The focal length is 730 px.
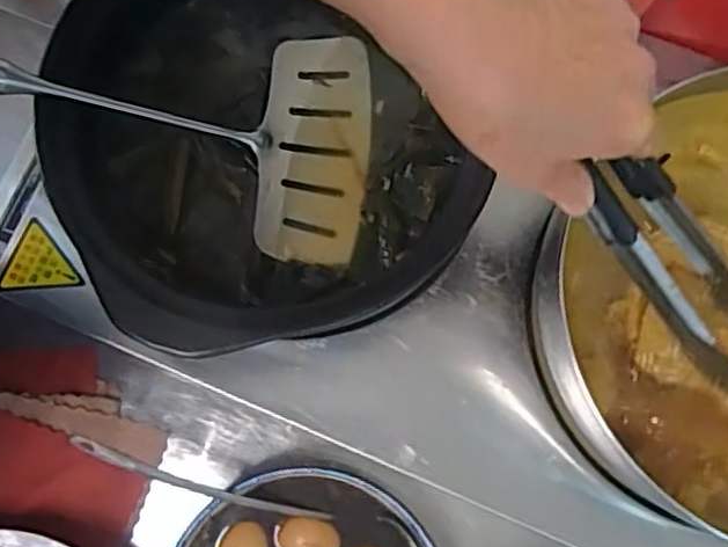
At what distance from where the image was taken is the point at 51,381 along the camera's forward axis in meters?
0.619

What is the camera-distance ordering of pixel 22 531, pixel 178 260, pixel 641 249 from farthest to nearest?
pixel 22 531 → pixel 178 260 → pixel 641 249

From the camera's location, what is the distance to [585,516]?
616 millimetres

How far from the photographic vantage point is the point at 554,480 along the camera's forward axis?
2.101ft

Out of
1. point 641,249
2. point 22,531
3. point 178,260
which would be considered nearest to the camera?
point 641,249

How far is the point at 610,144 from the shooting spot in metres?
0.316

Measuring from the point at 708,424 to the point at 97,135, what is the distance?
0.450m

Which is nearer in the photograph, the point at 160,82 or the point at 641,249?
the point at 641,249

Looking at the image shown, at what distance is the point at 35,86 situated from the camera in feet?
1.378

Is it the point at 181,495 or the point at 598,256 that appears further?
the point at 181,495

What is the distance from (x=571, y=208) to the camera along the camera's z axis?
37.2 cm

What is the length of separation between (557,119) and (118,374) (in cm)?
46.3

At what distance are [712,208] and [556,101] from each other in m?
0.247

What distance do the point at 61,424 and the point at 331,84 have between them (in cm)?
36.3

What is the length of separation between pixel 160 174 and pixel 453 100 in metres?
0.280

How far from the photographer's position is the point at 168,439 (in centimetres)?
61.6

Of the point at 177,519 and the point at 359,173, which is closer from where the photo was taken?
the point at 359,173

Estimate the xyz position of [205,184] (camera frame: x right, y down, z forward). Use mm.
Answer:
(-112, -63, 505)

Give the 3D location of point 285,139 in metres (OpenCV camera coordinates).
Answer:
(-0.056, -0.096, 0.510)

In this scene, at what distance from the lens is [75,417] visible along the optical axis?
0.610 meters

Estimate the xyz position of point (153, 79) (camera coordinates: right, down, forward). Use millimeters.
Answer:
(-151, -139, 504)

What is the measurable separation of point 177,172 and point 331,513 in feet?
0.955

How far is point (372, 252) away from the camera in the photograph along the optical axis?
50.3 centimetres
